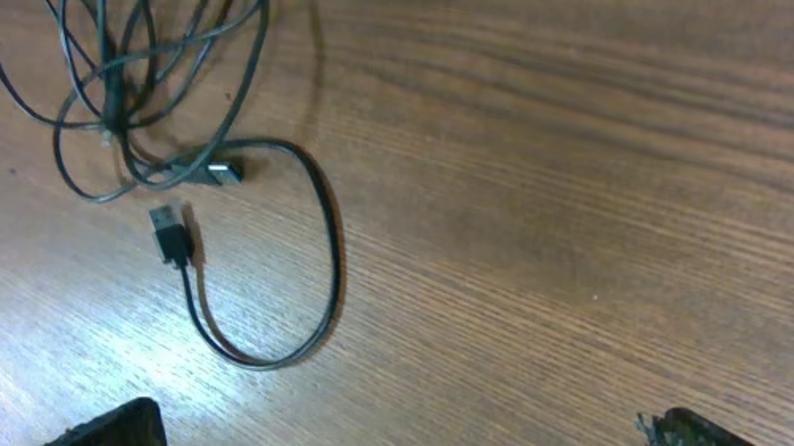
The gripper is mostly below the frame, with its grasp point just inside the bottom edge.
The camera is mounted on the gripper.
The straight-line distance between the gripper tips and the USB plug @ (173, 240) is 21.5 centimetres.
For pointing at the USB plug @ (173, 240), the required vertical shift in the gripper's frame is down.
